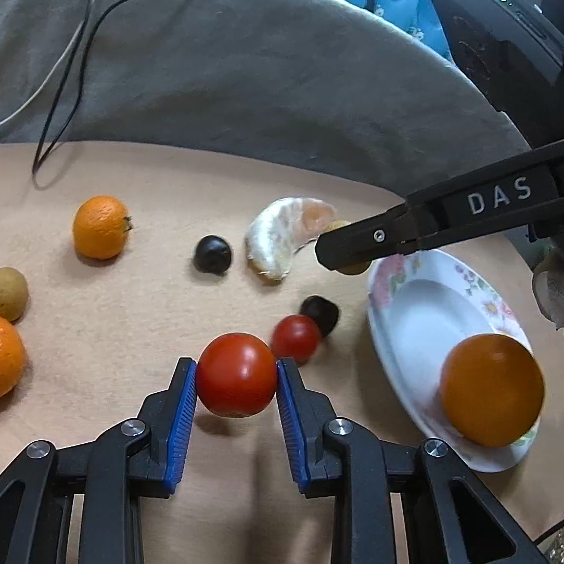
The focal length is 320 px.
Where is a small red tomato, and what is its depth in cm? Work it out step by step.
Position in the image: (235, 369)
Edges: (236, 332), (236, 417)
Apparent size = 417 - 332 = 85 px
Physical size ≈ 3.1 cm
Distance from the camera = focal length × physical size / apparent size = 320 × 3.1 / 85 = 11.7 cm
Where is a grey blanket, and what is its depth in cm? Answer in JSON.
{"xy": [235, 59], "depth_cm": 22.6}
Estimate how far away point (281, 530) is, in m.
0.104
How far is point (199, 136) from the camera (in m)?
0.284
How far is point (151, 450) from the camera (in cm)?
7.3
